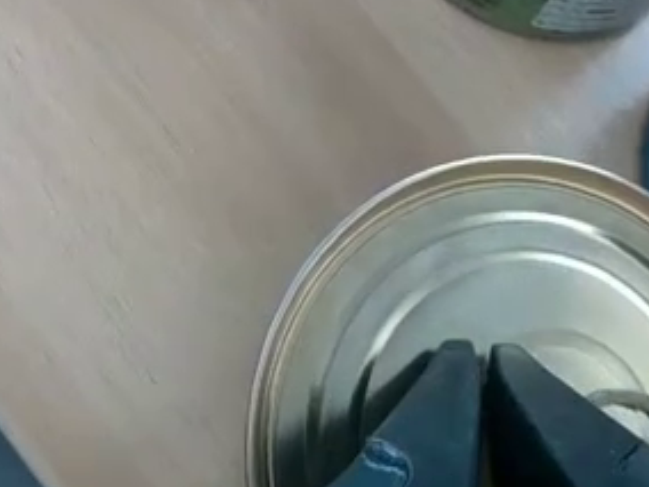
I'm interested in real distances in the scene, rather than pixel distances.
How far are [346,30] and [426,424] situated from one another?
0.11 meters

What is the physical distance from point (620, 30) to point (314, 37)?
0.07 metres

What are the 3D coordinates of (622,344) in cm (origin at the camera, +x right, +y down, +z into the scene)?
(4.7, 1.6, 11.2)

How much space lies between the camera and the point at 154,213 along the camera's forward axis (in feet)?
0.49

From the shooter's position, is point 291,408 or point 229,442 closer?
point 291,408

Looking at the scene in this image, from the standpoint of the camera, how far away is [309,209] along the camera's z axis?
0.15 m

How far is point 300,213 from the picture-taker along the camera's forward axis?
0.499 feet

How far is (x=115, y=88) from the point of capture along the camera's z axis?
0.15 meters

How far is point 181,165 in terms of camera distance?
0.15 m

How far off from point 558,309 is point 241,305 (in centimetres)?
6.2

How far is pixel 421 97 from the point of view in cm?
16.2

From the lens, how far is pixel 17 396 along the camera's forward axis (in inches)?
5.45

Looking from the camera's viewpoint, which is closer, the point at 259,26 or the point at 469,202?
the point at 469,202

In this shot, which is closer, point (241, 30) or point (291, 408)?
point (291, 408)

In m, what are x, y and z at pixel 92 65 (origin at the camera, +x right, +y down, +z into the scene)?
(-0.045, -0.035, 0.155)

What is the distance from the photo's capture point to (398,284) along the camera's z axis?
0.370ft

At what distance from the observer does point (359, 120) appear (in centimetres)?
15.9

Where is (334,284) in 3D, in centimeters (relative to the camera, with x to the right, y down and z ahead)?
(0.2, 0.6, 11.2)

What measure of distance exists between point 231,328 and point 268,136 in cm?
4.0

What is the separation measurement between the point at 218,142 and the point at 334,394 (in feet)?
0.21

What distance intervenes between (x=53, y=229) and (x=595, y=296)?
99 millimetres
